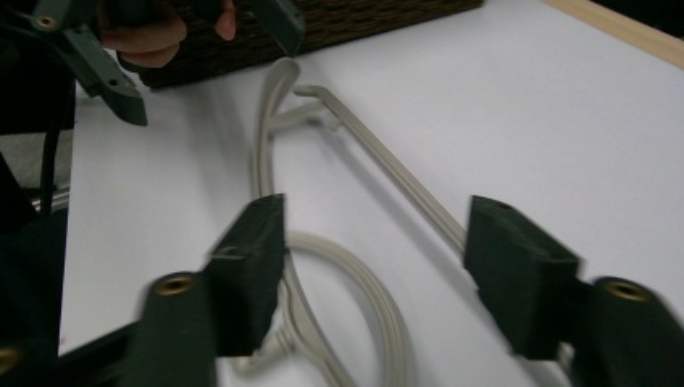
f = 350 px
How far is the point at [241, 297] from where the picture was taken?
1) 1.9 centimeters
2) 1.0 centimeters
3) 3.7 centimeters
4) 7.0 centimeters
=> 4
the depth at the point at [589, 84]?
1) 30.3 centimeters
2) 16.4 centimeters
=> 1
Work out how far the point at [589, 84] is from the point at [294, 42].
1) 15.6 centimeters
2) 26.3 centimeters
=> 2
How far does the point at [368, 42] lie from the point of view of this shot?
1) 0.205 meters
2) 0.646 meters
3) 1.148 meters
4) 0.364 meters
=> 4
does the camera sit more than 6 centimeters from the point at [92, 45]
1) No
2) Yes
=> 2
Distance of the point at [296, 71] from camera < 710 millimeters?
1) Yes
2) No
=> 1
